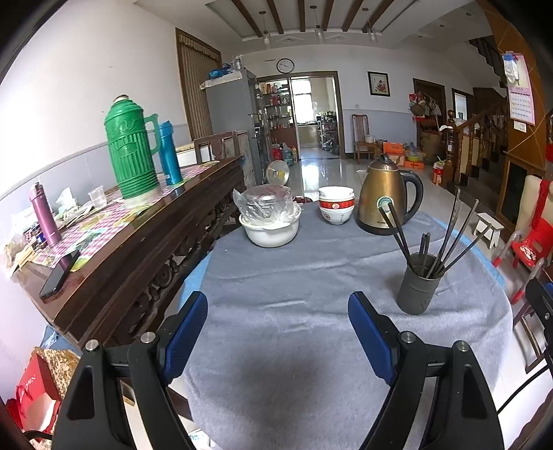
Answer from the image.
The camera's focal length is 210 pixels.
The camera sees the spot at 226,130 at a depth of 2.714m.
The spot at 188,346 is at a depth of 0.084m.
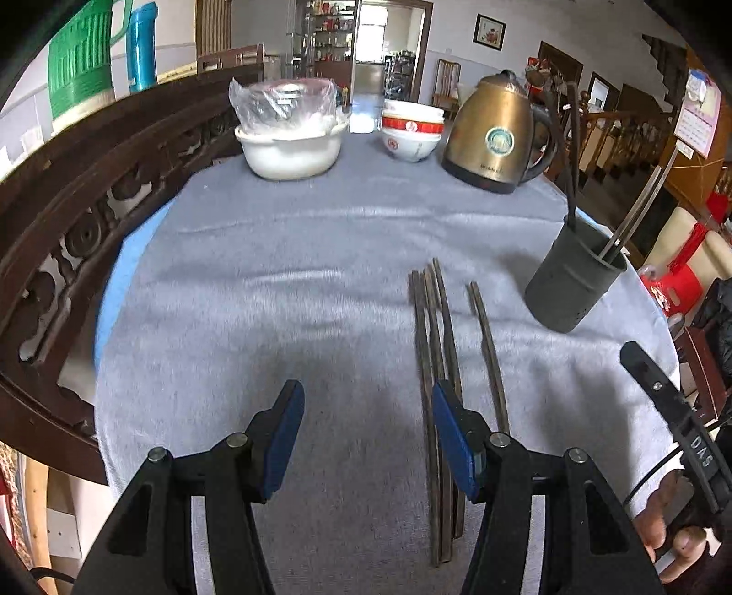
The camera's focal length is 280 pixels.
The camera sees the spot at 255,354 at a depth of 0.210m.
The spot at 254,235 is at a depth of 0.302m.
